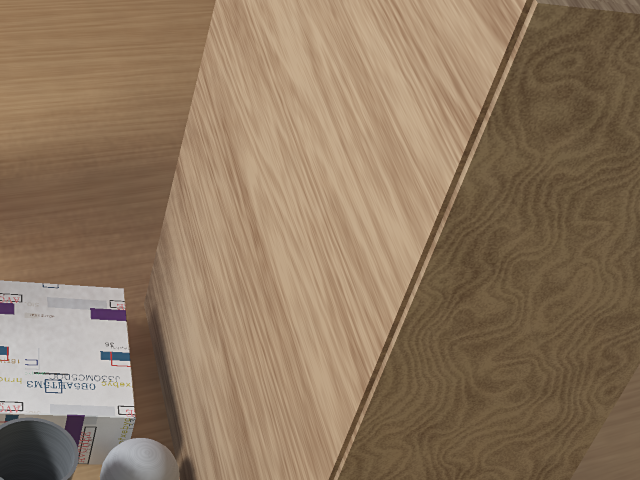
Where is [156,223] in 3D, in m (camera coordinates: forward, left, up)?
(1.370, 0.178, 0.018)

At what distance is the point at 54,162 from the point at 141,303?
232 millimetres

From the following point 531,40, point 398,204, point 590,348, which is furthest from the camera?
point 590,348

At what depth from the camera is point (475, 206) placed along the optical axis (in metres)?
0.642

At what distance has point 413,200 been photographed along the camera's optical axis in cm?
67.3

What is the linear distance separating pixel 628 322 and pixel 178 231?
51.5 centimetres

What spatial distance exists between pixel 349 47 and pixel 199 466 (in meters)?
0.439

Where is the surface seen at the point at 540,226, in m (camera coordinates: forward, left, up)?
(0.664, -0.116, 0.007)

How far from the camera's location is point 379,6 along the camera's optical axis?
2.377 ft

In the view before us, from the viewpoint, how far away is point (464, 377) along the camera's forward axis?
736mm

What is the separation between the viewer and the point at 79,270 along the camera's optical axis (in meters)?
1.283

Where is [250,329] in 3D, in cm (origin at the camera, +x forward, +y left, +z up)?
(93.6, 5.2, -6.6)

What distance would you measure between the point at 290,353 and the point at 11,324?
0.365 metres

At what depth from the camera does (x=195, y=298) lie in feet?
3.559

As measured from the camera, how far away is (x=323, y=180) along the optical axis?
802mm

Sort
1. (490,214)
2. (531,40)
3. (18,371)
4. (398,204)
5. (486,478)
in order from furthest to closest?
(18,371) → (486,478) → (398,204) → (490,214) → (531,40)

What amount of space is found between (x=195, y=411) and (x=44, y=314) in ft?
0.568

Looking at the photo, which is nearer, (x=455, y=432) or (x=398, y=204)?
(x=398, y=204)

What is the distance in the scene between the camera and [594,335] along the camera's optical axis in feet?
2.426

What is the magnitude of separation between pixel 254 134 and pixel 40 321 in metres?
0.313

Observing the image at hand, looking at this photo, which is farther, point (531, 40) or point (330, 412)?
point (330, 412)

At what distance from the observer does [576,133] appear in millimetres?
625

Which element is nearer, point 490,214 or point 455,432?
point 490,214
